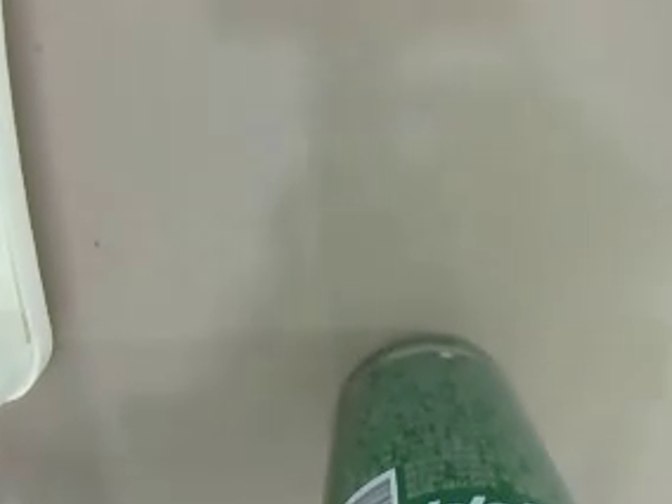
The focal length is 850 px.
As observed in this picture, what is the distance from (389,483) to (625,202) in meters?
0.134

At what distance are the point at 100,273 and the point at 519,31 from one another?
5.22 inches

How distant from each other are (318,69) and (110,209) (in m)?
0.068

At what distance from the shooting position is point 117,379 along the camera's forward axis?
0.240 meters

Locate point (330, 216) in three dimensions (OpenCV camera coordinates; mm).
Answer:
(-2, -10, 232)

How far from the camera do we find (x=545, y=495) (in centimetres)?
12.9

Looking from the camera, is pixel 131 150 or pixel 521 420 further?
pixel 131 150

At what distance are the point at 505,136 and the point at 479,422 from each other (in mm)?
97

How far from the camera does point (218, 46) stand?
22.4 centimetres

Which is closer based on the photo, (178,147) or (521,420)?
(521,420)

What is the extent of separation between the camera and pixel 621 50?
22.5 cm

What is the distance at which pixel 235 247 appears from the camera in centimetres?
23.3

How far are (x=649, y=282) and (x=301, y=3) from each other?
0.126m

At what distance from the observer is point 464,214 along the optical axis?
23.3 centimetres

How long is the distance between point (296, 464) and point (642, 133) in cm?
13.8

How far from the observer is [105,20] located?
0.223 metres

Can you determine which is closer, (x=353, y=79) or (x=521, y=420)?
(x=521, y=420)

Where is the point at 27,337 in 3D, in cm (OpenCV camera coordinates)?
(-8.6, 2.2, 22.7)

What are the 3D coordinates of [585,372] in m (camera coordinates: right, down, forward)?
(0.073, 0.035, 0.240)

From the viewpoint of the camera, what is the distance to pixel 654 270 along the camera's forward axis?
236 millimetres

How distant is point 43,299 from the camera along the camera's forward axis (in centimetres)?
23.4
